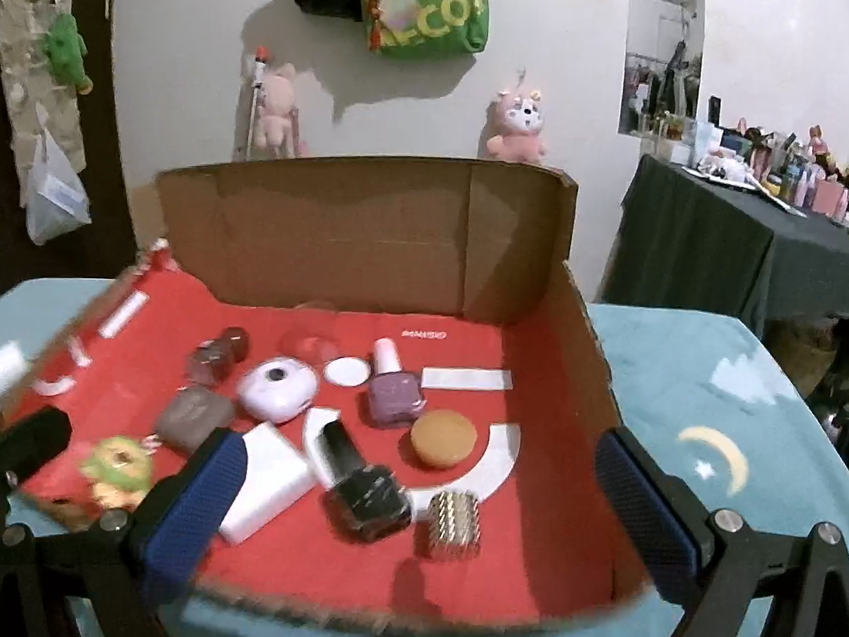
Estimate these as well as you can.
> How far should the jaws open to grab the orange disc in millimetres? Just the number.
38
> depth of the white charger block
Measure in millimetres. Just the number.
191
> What's the range from the camera to the dark cluttered table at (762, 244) in millimetres? Just the number.
628
> So how far away from us is the lilac round case at (277, 390) in this picture in millimetres? Just the number.
248
